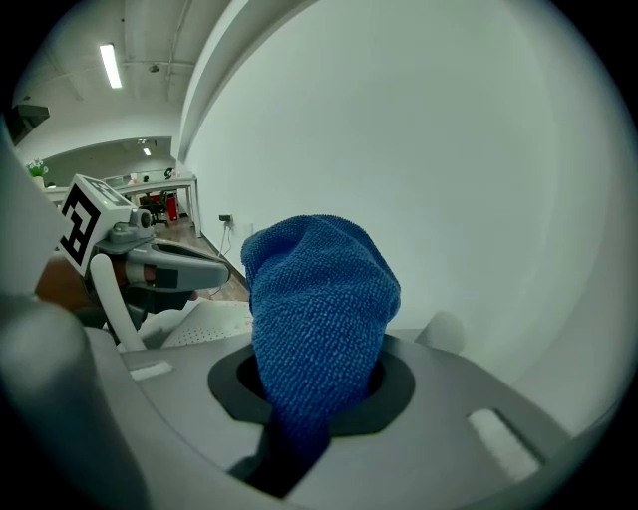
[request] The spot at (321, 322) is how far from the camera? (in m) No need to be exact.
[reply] 0.06 metres
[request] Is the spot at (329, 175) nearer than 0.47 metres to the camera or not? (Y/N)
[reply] Y
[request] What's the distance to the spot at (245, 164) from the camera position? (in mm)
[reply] 561 millimetres
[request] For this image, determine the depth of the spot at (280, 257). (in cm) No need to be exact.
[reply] 8 centimetres
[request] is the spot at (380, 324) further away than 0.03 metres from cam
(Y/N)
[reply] Y
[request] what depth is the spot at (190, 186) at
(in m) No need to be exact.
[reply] 1.44 metres
